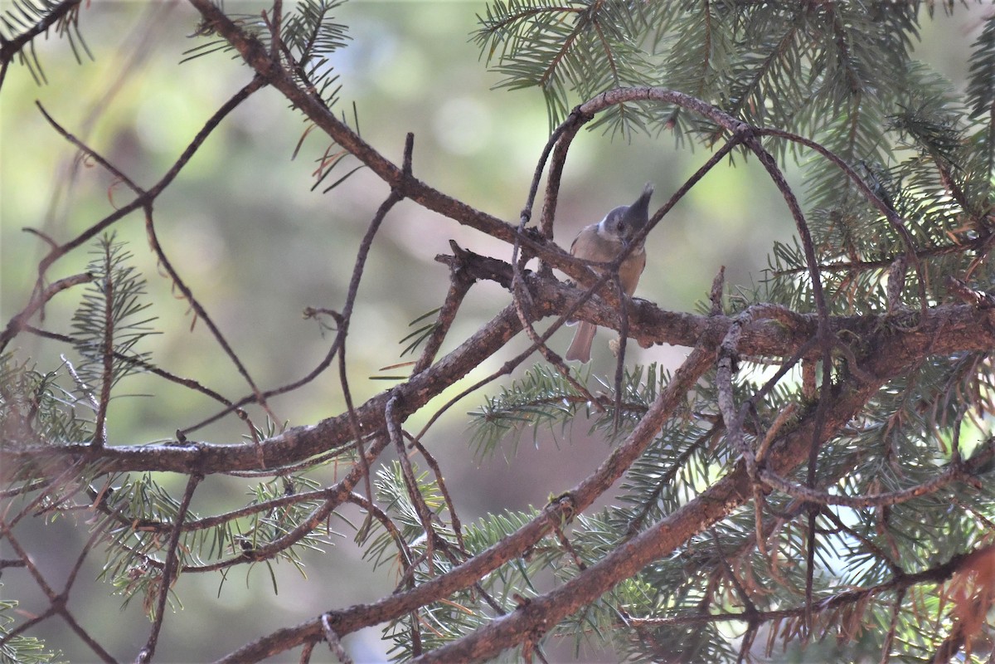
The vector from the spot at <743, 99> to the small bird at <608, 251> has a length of 38.2 centimetres.
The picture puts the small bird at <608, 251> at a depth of 83.1 centimetres.
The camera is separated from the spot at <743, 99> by 45.0 centimetres.
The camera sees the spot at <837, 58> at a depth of 43.5 centimetres.
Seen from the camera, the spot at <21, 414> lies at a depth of 41.7 centimetres.
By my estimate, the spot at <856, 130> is 46.9 centimetres from the camera.
